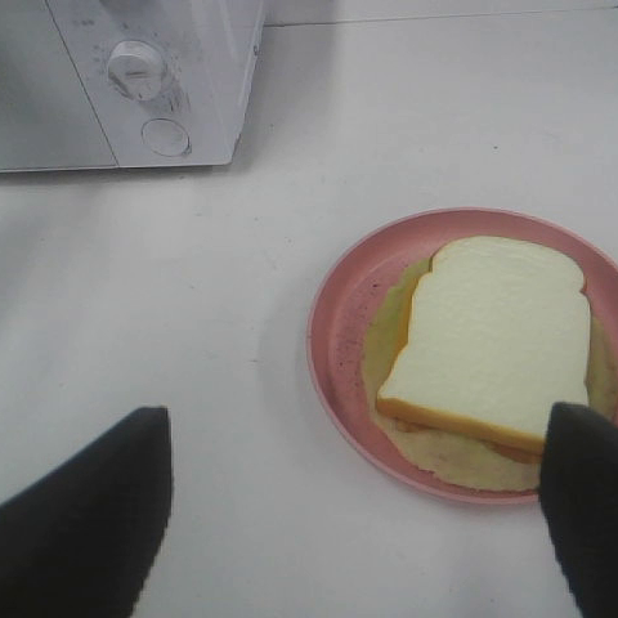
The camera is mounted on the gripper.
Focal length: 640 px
the microwave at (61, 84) vert. offset from the gripper axis, wrist cam (centimeters; use signs: + is up) = 4
axial distance tip to the microwave (centimeters) = 39
lateral correction for the microwave (centimeters; use signs: + is right) = -20
gripper approach distance the pink plate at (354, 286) (centimeters) = 30
left/right shift for the round button at (166, 138) (centimeters; use signs: + is right) = -14
